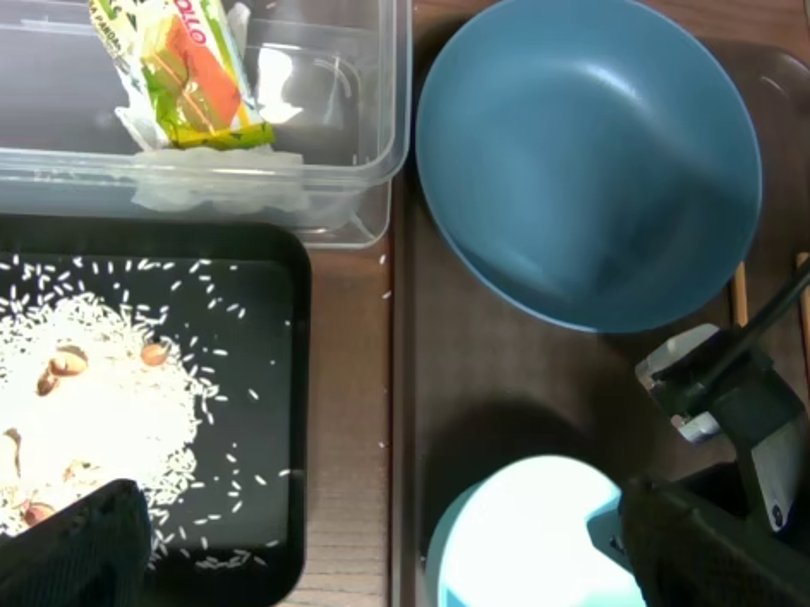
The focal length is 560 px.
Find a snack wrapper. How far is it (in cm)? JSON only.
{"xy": [165, 36], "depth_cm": 25.1}
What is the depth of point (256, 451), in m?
0.302
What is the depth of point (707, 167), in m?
0.335
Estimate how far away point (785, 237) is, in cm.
36.5
